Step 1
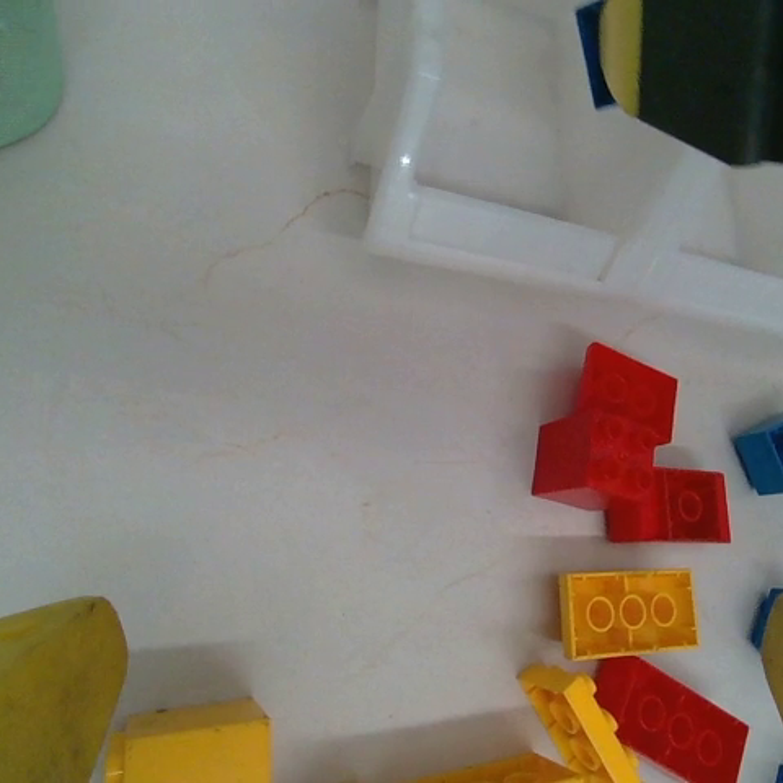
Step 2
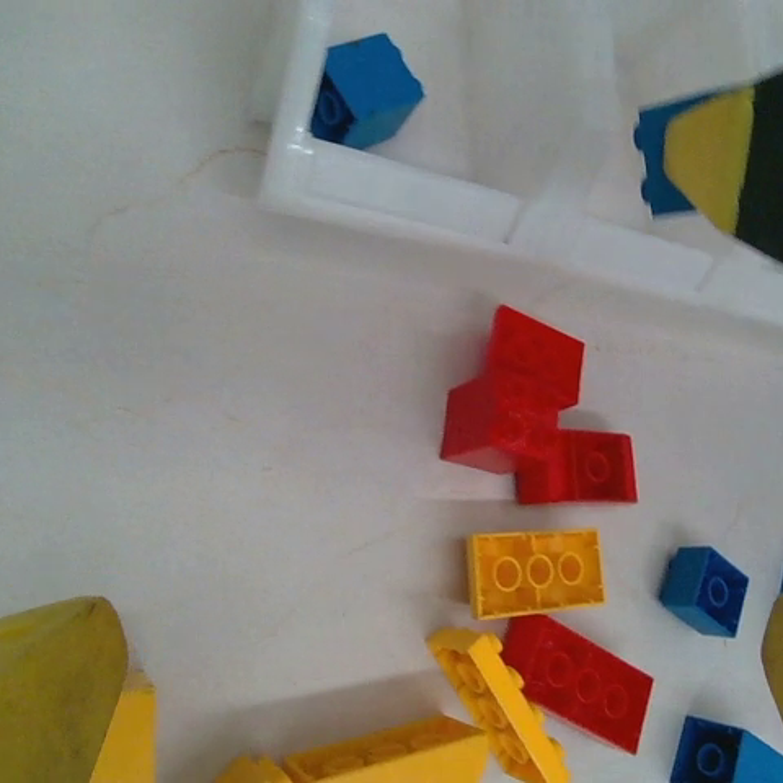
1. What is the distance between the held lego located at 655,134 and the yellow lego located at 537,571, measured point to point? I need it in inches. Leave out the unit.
6.5
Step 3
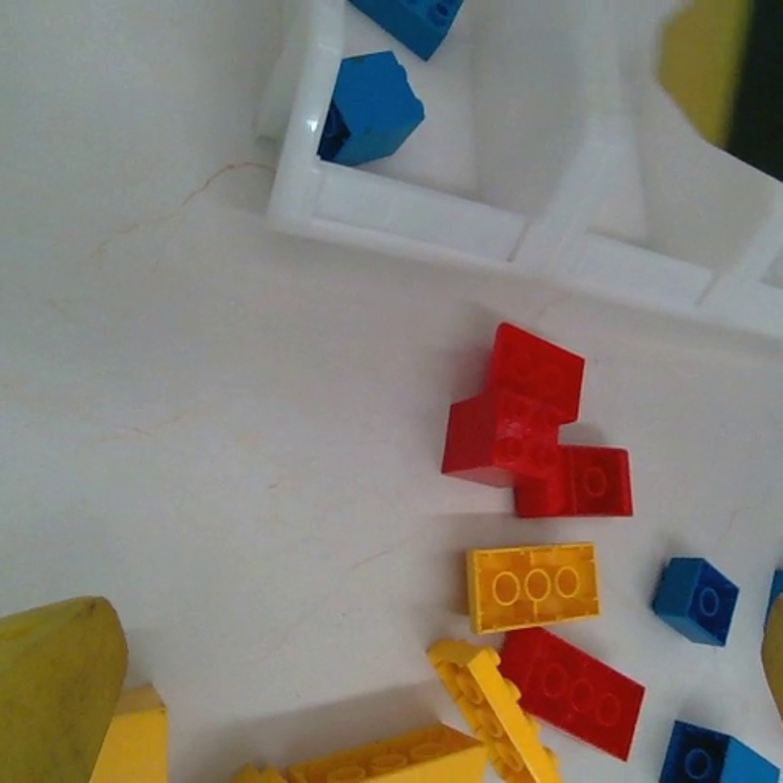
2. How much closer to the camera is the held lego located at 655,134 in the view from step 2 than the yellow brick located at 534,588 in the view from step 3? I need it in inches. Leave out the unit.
3.1
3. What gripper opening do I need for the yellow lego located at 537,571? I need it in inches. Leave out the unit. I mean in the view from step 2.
1.2
